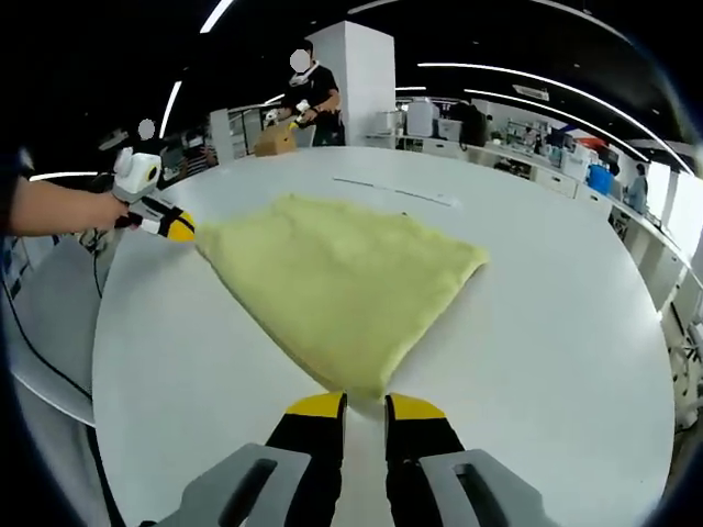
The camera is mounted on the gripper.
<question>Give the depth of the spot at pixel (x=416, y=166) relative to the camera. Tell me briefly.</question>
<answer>Its depth is about 62.5 cm.</answer>
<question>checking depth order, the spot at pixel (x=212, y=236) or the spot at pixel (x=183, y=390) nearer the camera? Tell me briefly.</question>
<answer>The spot at pixel (x=183, y=390) is closer to the camera.</answer>
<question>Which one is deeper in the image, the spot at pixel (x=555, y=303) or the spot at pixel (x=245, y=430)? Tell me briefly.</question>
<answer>My answer is the spot at pixel (x=555, y=303).</answer>
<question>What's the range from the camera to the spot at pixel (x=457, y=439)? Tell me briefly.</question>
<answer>Approximately 6.3 cm.</answer>
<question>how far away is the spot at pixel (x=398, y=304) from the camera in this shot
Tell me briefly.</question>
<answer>Approximately 16.6 cm.</answer>
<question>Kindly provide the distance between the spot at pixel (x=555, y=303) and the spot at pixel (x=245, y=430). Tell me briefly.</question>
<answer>Around 27.9 cm, point to point.</answer>
